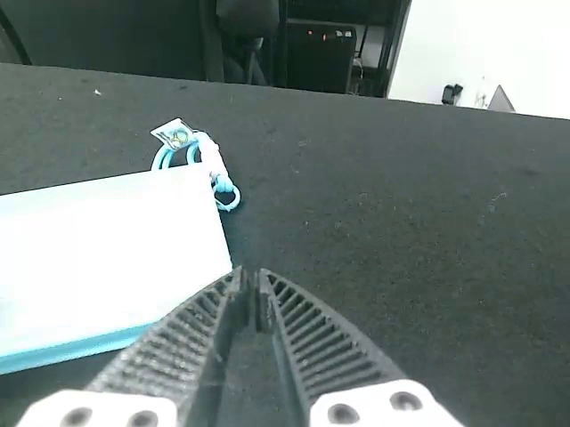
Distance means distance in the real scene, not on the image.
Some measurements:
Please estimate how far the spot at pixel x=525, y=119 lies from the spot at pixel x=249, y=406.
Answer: About 0.35 metres
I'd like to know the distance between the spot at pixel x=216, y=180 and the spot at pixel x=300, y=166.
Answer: About 0.07 metres
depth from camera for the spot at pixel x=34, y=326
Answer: About 0.22 metres
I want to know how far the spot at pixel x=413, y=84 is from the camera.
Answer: About 1.42 metres
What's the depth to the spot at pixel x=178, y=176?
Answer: About 0.30 metres
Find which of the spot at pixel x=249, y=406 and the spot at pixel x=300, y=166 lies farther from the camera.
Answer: The spot at pixel x=300, y=166
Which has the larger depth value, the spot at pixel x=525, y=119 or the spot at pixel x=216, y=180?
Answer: The spot at pixel x=525, y=119
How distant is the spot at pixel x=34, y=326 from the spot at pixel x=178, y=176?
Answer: About 0.13 metres
